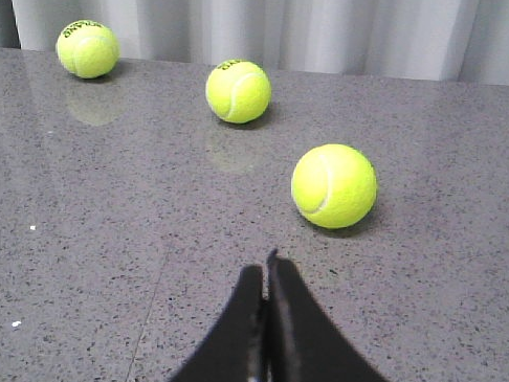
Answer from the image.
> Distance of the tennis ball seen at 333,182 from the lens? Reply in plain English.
From where the picture was taken, the tennis ball seen at 333,182 is about 37.8 cm away.
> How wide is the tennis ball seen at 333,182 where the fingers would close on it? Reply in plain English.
The real-world width of the tennis ball seen at 333,182 is close to 6.5 cm.
